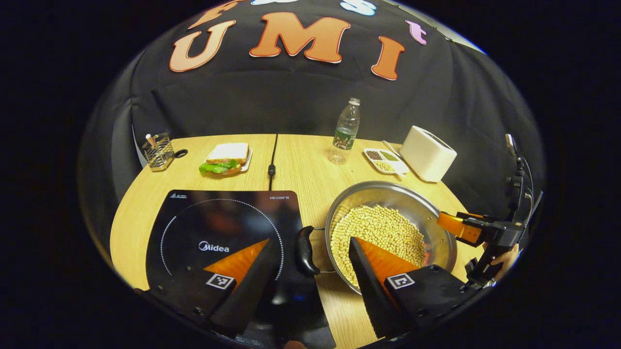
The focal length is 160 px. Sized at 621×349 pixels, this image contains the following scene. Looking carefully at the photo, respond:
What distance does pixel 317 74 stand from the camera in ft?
1.53

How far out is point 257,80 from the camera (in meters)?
0.46

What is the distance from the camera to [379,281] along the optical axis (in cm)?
6.9

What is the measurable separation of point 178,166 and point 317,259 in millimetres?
498

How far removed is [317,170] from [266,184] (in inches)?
6.27

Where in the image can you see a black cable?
[272, 166]

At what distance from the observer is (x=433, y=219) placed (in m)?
0.26

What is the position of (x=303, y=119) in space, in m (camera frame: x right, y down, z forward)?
(-0.028, -0.277, 0.623)

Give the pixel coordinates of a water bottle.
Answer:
(346, 131)

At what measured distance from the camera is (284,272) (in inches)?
6.68

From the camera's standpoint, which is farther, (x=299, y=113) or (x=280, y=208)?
(x=299, y=113)

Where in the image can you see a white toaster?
[427,152]

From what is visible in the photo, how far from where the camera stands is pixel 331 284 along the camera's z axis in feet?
0.62

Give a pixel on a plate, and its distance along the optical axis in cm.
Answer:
(246, 164), 41.0 cm

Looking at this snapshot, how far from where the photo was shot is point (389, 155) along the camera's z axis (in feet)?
1.94

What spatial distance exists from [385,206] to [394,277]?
0.937 ft

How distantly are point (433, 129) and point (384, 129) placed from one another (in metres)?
0.43

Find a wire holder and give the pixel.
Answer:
(158, 151)

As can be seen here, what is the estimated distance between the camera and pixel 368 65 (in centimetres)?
44.1

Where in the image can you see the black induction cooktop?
(218,218)

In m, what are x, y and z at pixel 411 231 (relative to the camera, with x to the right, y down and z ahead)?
(0.228, 0.142, 0.277)

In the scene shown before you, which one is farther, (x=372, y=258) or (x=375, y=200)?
(x=375, y=200)

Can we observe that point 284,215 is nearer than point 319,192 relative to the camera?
Yes
